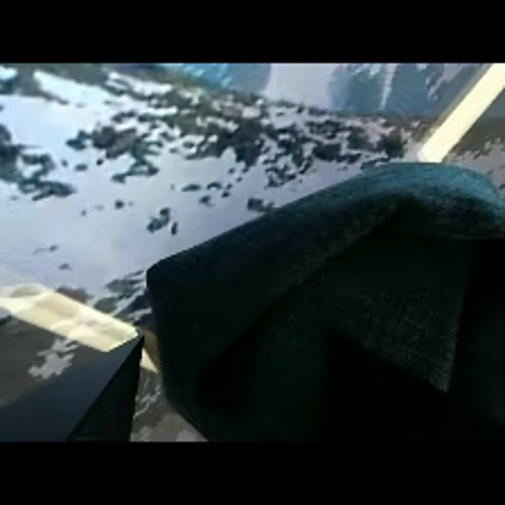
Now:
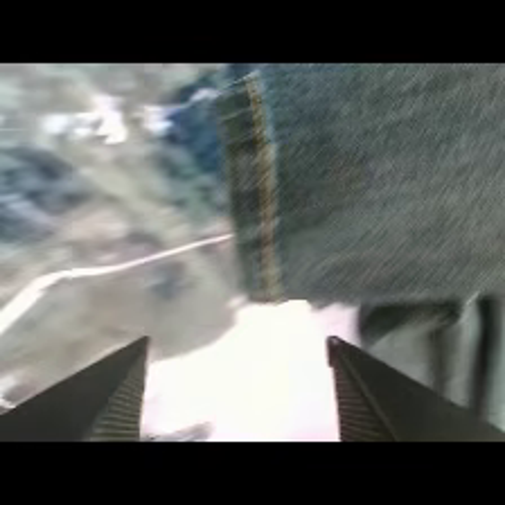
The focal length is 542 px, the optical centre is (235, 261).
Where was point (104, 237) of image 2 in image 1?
out of view
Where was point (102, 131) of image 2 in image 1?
out of view
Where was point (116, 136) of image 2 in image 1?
out of view
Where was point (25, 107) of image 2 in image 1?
out of view
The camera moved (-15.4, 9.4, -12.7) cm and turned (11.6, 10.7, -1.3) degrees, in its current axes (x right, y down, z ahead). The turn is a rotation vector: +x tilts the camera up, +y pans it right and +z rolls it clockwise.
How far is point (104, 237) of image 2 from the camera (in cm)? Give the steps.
Match in image 1: out of view, so can't triangulate
Depth by eye ≈ 22.8 cm
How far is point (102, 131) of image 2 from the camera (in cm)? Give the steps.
Match in image 1: out of view, so can't triangulate
Depth by eye ≈ 21.6 cm
